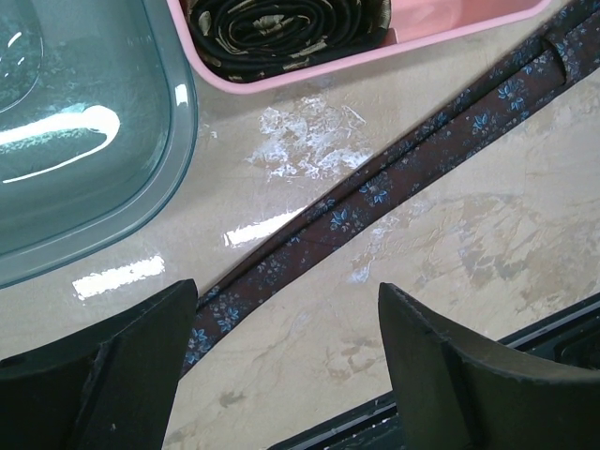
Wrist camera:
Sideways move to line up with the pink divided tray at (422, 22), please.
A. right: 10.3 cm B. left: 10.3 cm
A. right: 10.3 cm
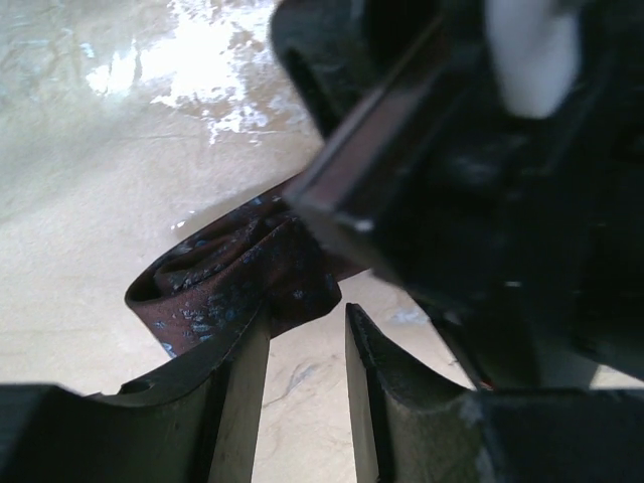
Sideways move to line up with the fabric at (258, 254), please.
left: 1.6 cm
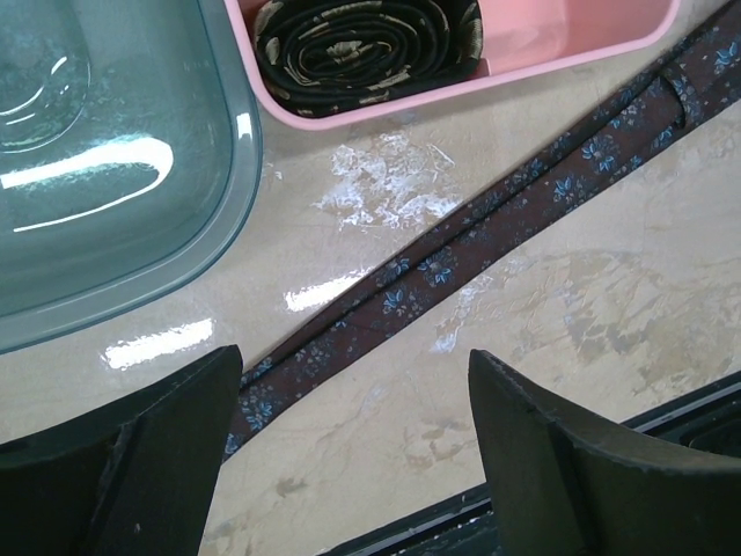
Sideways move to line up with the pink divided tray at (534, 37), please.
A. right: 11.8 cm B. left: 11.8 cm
A. right: 11.8 cm
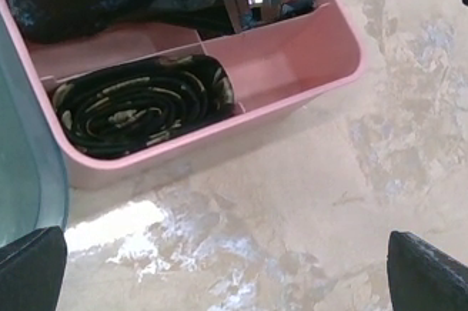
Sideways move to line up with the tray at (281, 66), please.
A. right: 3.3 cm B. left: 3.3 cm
A. right: 3.3 cm
